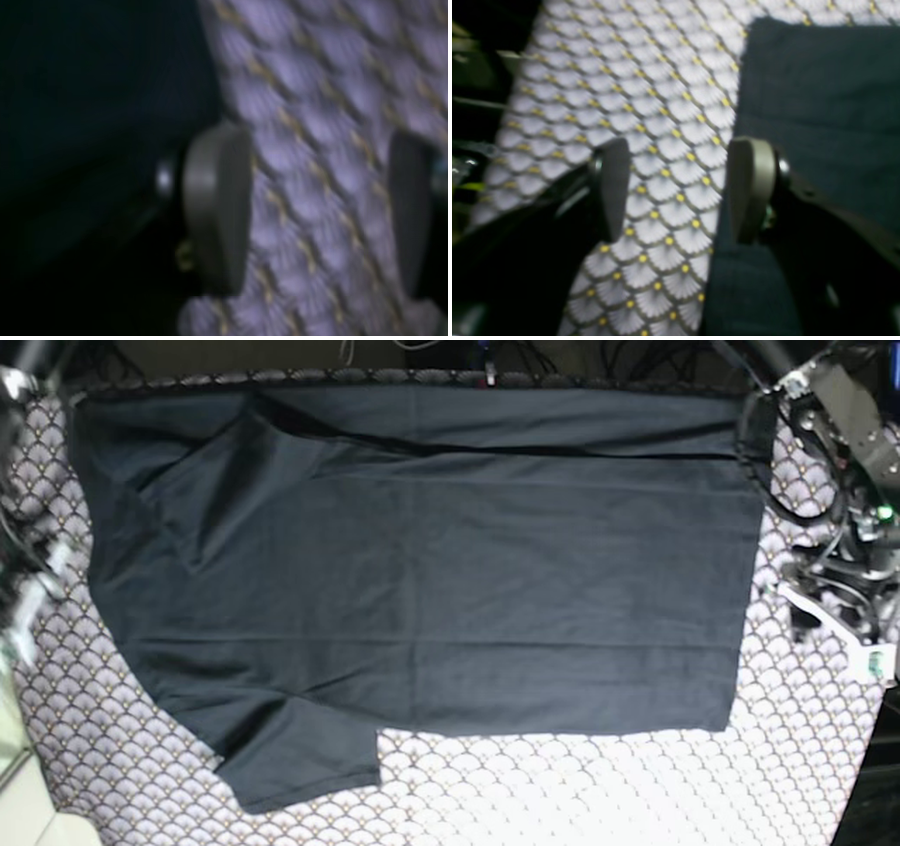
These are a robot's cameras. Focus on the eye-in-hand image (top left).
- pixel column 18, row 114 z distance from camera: 189 mm
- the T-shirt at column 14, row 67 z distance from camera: 188 mm
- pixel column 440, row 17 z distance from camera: 195 mm
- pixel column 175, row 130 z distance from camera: 193 mm
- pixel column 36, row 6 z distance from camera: 188 mm
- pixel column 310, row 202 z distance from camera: 201 mm
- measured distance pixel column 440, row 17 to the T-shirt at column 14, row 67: 198 mm
